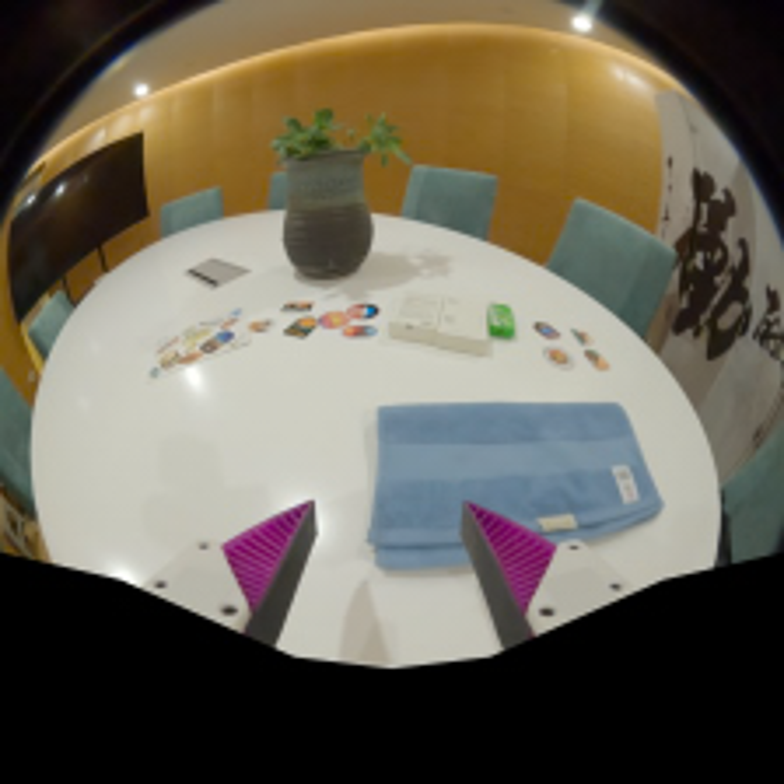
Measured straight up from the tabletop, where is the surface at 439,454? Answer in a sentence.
Relative to the tabletop, the height of the surface at 439,454 is 17mm.

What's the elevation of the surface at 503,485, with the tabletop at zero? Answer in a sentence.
The surface at 503,485 is 18mm above the tabletop.

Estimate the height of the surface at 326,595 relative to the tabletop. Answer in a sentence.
The surface at 326,595 is 0mm above the tabletop.

